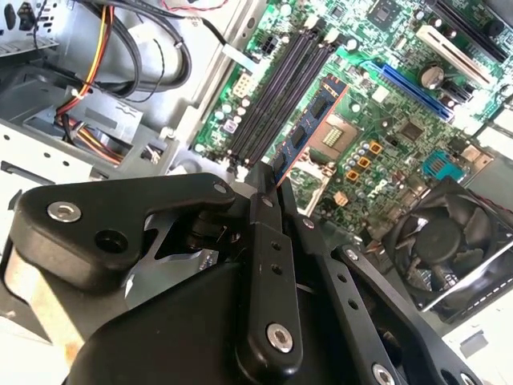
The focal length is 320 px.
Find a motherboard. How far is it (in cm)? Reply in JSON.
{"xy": [425, 67], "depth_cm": 28.9}
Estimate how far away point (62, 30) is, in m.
0.28
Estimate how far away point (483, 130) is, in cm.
32.1
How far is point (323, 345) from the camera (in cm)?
7.3
